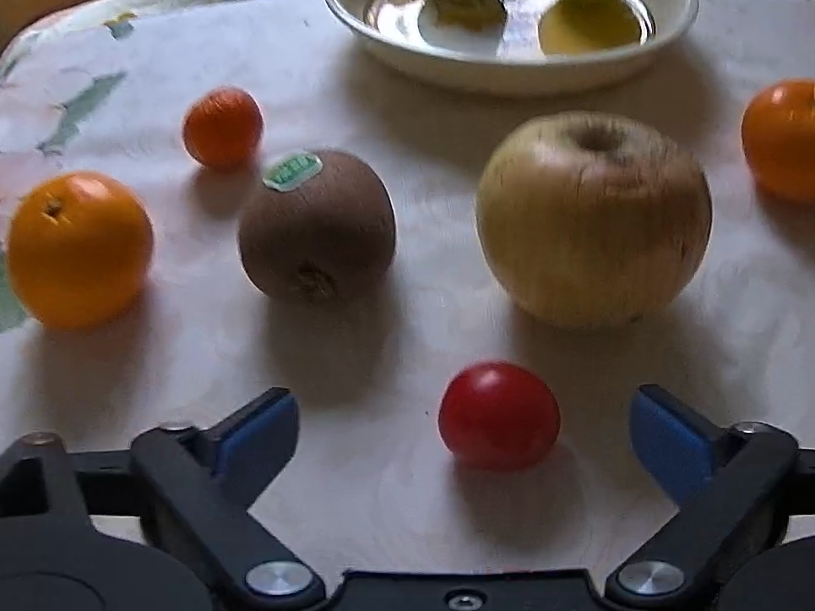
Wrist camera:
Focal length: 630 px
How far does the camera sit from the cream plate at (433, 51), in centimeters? 25.3 centimeters
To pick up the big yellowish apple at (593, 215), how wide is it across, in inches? 2.7 inches
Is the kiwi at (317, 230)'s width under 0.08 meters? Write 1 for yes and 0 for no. 1
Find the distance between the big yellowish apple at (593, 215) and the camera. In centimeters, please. 16.2 centimeters
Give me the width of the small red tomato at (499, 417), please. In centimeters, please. 3.3 centimeters
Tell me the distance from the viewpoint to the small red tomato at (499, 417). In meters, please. 0.159 meters
